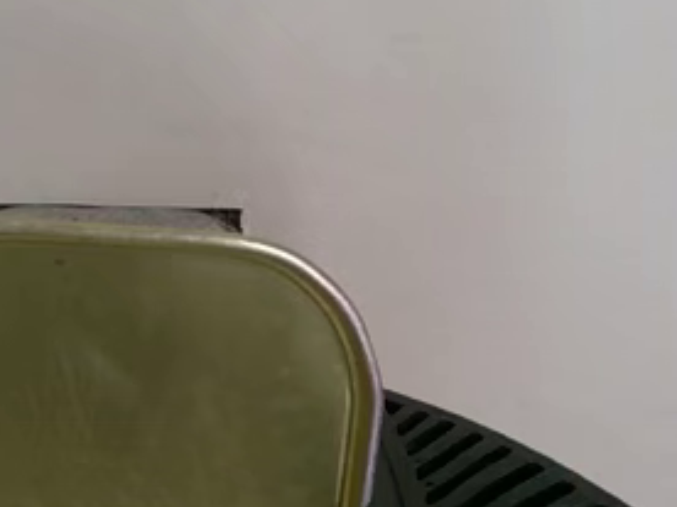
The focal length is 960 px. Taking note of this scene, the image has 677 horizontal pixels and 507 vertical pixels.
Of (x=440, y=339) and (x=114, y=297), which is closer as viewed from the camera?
(x=114, y=297)

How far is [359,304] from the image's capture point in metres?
0.150

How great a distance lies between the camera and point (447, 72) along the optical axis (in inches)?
5.82

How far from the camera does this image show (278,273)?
0.103 metres

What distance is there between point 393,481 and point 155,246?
0.037 m

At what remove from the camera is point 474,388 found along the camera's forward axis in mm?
155

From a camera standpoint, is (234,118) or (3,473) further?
(234,118)

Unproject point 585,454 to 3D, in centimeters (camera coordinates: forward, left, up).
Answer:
(16.0, -3.9, -3.3)

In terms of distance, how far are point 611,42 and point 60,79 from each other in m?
0.081

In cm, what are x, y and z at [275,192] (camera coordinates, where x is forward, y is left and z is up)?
(14.6, 1.0, 0.9)

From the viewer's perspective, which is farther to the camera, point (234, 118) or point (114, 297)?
point (234, 118)

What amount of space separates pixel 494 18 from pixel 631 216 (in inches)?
1.45

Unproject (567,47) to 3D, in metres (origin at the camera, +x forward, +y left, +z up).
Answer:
(0.150, -0.033, 0.030)

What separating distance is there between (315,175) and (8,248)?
6.0cm

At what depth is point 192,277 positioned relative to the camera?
0.329 feet

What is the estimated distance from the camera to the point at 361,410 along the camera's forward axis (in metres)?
0.106

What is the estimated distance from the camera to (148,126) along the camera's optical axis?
0.141 meters

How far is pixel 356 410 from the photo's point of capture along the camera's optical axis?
0.106m

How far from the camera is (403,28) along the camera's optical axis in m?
0.146

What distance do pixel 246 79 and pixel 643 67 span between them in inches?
2.31

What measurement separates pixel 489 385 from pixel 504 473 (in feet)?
0.167
